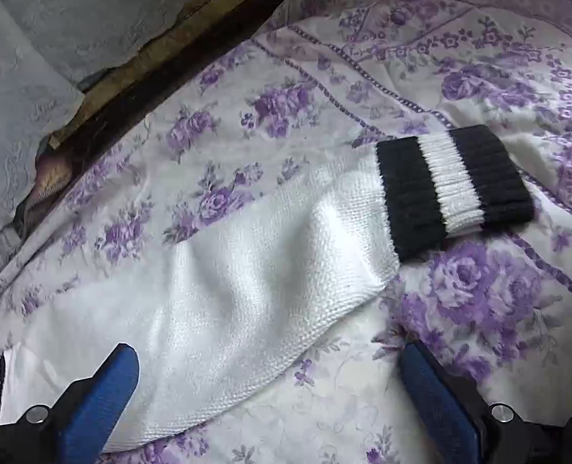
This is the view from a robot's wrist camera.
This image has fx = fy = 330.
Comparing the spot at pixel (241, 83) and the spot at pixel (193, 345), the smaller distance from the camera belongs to the spot at pixel (193, 345).
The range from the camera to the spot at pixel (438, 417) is 73 mm.
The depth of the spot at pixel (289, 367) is 117 mm.
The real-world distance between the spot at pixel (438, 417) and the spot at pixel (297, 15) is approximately 373 mm.
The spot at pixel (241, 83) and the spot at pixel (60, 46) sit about 342 mm from each other.
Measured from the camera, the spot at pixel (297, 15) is 306 mm away.
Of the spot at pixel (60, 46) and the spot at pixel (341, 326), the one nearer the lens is the spot at pixel (341, 326).
